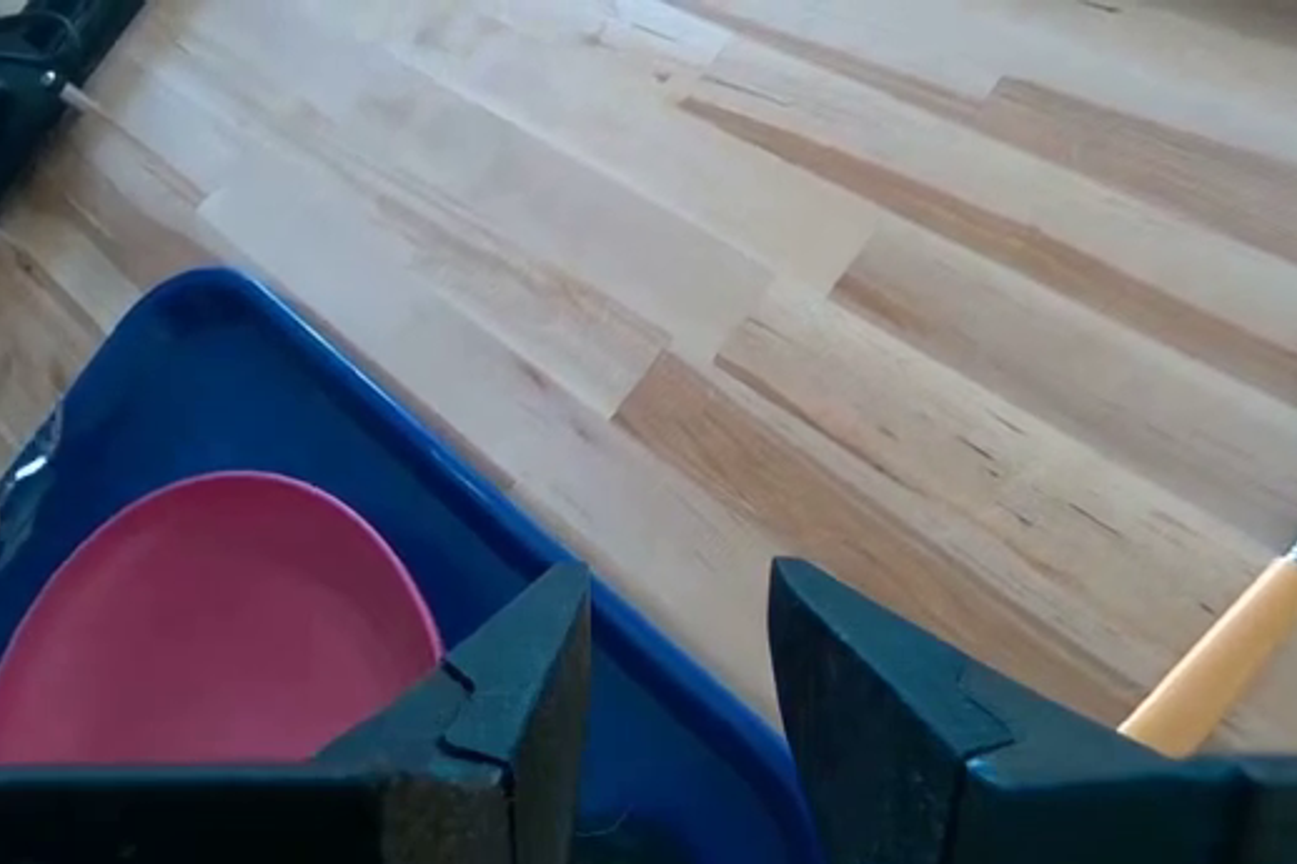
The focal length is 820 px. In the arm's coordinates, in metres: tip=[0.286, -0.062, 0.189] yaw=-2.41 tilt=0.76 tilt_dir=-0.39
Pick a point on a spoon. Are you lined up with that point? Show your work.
Spoon: pixel (1173, 725)
Going straight down, the gripper lands at: (860, 663)
Error right in the image ≈ 0.090 m
Error up in the image ≈ -0.021 m
Image right, in the arm's axes = (cos(yaw), sin(yaw)) = (cos(-2.41), sin(-2.41)) = (-0.744, -0.668)
Image up, in the arm's axes = (-sin(yaw), cos(yaw)) = (0.668, -0.744)
Move = error right * image right + error up * image up = 0.090 * (-0.744, -0.668) + (-0.021) * (0.668, -0.744) = (-0.081, -0.044) m
Target = tip + move = (0.286, -0.062) + (-0.081, -0.044) = (0.205, -0.106) m
Length of the move = sqrt((-0.081)^2 + (-0.044)^2) = 0.092 m
Lined up (within 0.02 m)? 0.092 >= 0.02, so no
